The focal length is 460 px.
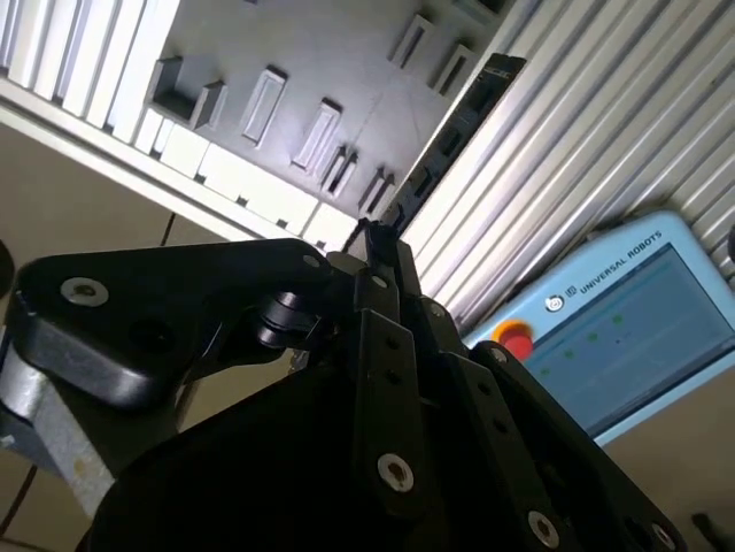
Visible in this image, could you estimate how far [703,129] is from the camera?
0.372 meters

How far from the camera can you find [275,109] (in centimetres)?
35.1

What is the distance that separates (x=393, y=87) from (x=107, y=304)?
31.8 cm

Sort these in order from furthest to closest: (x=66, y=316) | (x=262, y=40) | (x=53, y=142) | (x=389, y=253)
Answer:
(x=53, y=142) > (x=262, y=40) > (x=389, y=253) > (x=66, y=316)

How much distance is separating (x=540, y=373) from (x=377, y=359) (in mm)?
408

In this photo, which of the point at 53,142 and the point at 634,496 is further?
the point at 53,142

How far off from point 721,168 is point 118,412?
1.587 ft

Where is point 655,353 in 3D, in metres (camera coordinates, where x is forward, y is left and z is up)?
(0.442, -0.284, -0.077)

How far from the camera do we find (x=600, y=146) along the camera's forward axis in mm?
378

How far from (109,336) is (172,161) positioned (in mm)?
351

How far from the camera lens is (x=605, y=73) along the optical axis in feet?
1.149

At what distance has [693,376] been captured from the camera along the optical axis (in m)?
0.457

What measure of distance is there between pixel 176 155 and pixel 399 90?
19.0cm

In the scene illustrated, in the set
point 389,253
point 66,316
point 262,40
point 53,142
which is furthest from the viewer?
point 53,142

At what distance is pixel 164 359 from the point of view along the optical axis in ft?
0.225

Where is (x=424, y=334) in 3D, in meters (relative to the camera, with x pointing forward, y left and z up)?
(0.112, -0.014, -0.015)

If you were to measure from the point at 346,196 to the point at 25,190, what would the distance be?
0.913 ft

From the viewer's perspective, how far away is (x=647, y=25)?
335 mm

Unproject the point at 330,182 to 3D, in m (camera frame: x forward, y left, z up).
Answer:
(0.359, 0.028, 0.073)

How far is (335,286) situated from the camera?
11.2 cm

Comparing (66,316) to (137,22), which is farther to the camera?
(137,22)

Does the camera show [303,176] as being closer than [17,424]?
No

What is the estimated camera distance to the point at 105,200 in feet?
1.298
